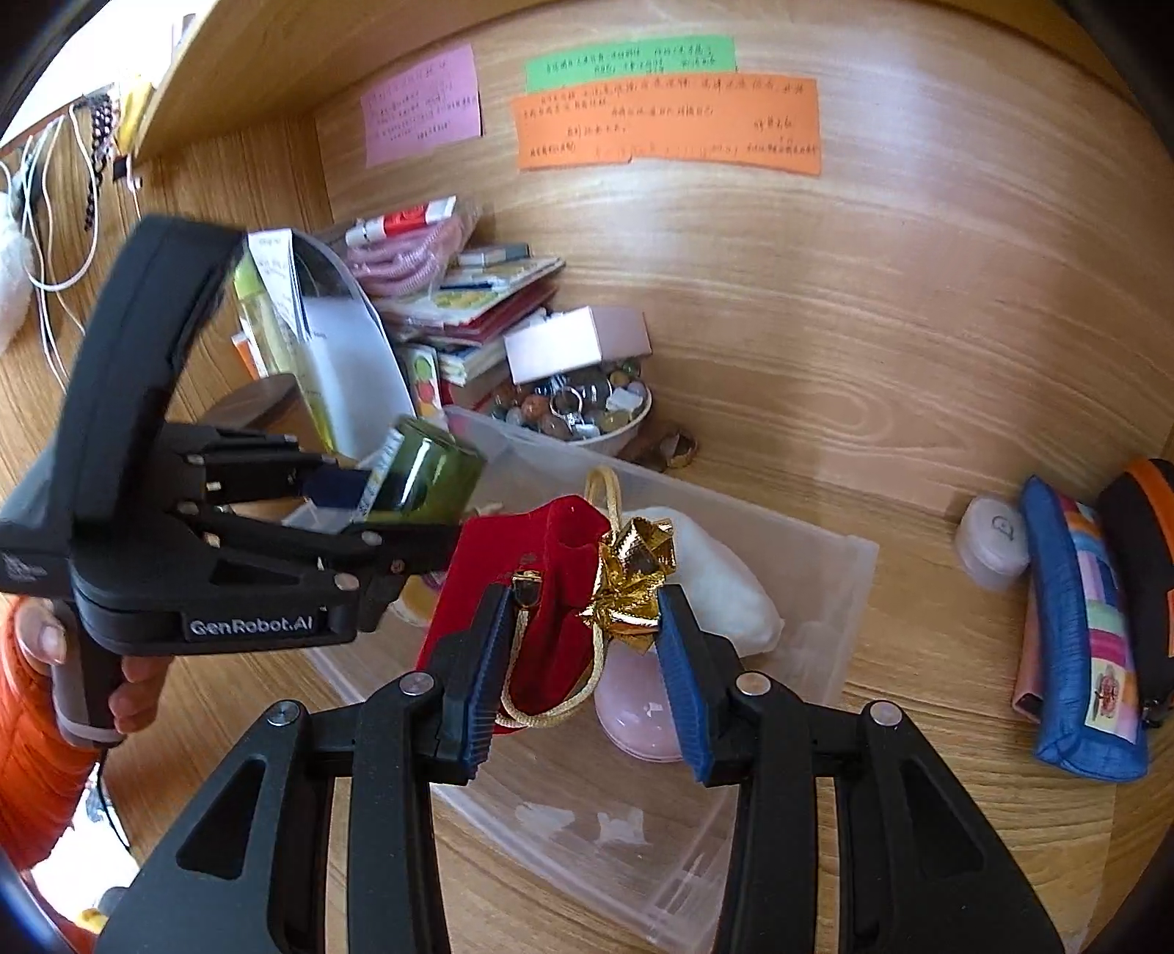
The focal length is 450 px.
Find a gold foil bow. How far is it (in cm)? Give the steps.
Location: (637, 558)
Endpoints: (612, 638), (648, 520)
Size in pixels = √((648 - 612)² + (638 - 520)²) = 123 px
Real size ≈ 3.5 cm
Distance from the camera = focal length · real size / size in pixels = 450 · 3.5 / 123 = 12.8 cm
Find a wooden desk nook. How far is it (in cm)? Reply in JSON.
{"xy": [939, 319], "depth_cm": 19.4}
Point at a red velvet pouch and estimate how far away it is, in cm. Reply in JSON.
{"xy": [519, 544], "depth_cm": 14.5}
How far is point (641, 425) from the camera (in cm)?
30.5
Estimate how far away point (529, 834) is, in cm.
15.1
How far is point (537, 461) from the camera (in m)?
0.270
